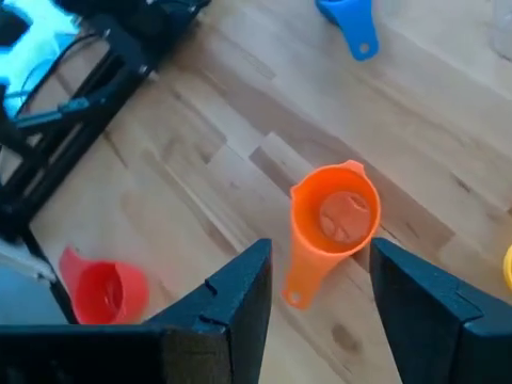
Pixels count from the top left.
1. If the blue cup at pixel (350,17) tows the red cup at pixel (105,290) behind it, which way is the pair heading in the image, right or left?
right
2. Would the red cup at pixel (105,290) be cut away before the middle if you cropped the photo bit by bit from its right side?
no
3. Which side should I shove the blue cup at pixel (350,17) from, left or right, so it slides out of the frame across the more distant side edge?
right
